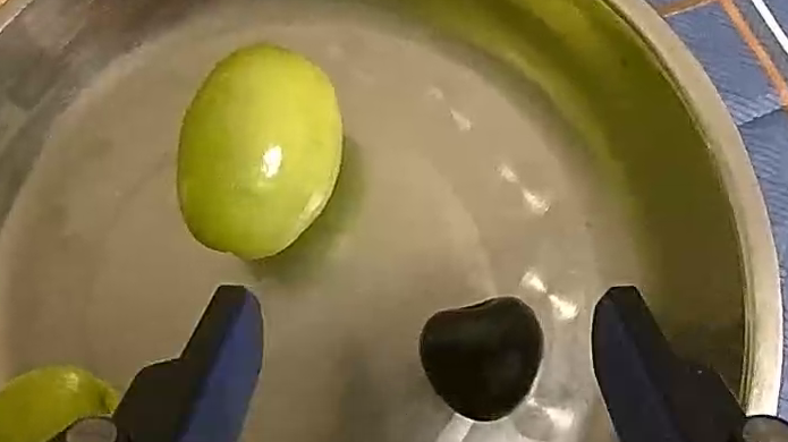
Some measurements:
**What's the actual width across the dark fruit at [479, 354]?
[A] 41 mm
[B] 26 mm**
B

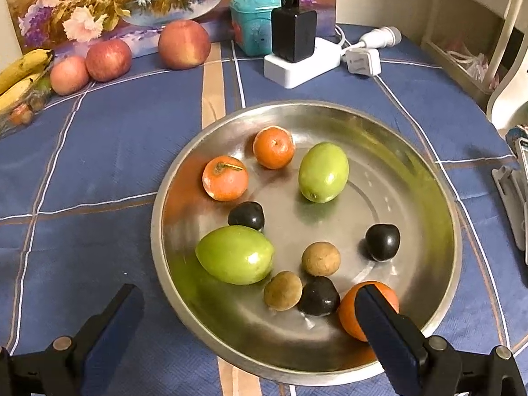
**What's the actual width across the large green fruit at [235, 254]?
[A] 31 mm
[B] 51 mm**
B

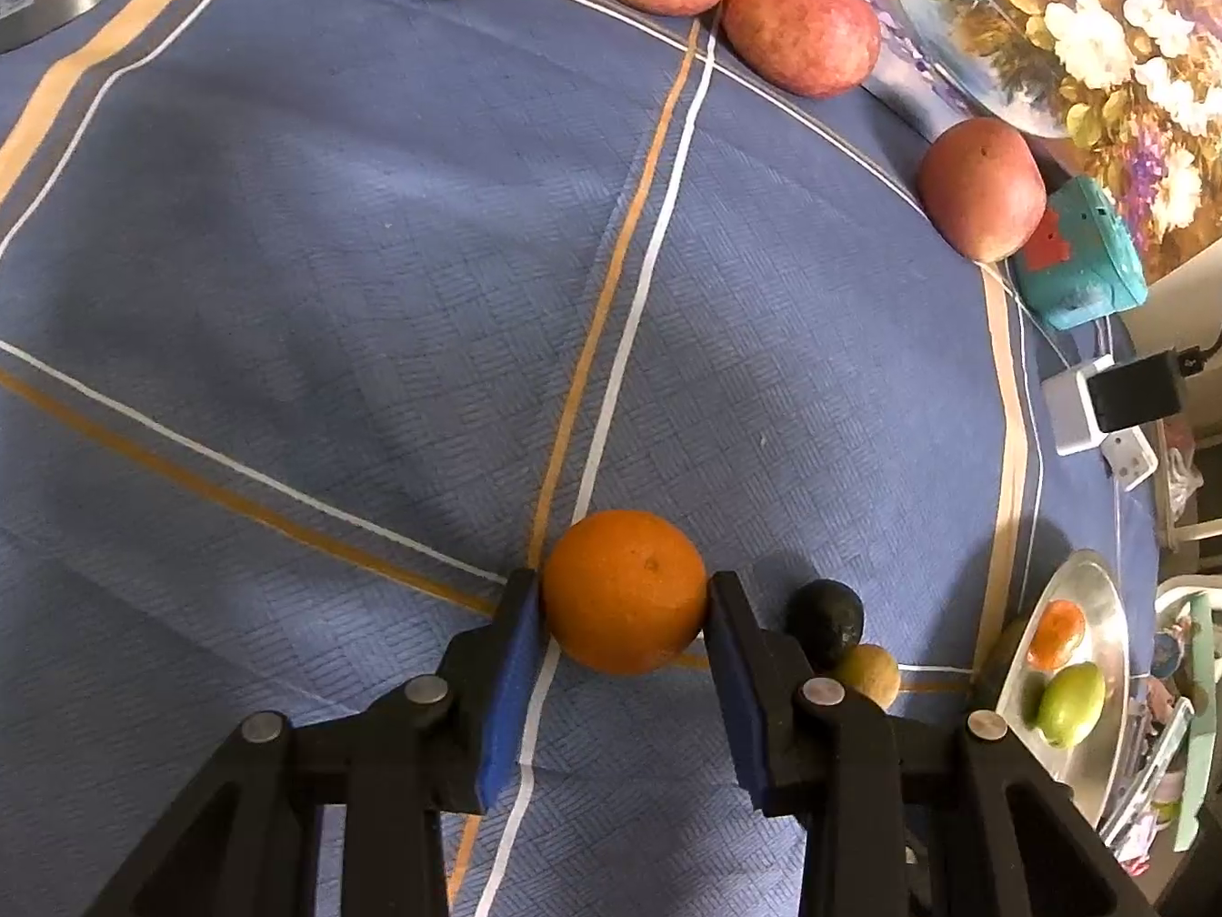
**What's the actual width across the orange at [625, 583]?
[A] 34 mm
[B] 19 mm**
A

